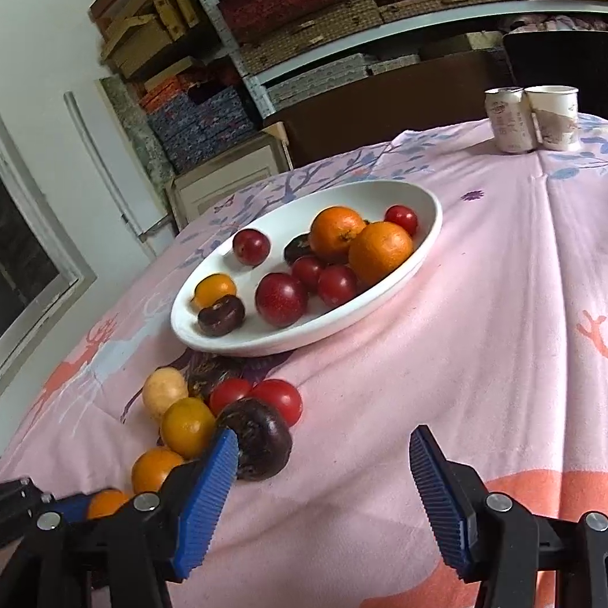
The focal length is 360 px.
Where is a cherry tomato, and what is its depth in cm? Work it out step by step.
Pixel: (275, 393)
Endpoints: (259, 382), (301, 413)
Span in pixels = sqrt((301 - 259)**2 + (413 - 382)**2) = 52 px
Real span ~ 2.9 cm
Distance from the camera = focal length * real span / span in pixels = 360 * 2.9 / 52 = 20.1 cm
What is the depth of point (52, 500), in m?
0.146
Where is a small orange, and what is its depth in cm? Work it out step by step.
Pixel: (381, 247)
Endpoints: (354, 272), (402, 228)
Span in pixels = sqrt((402 - 354)**2 + (272 - 228)**2) = 65 px
Real span ~ 4.4 cm
Distance from the camera = focal length * real span / span in pixels = 360 * 4.4 / 65 = 24.4 cm
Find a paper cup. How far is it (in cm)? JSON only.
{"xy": [555, 106], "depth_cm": 29.9}
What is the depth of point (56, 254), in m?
1.136
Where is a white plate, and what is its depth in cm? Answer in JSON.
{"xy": [372, 197], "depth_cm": 35.2}
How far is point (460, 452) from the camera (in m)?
0.145
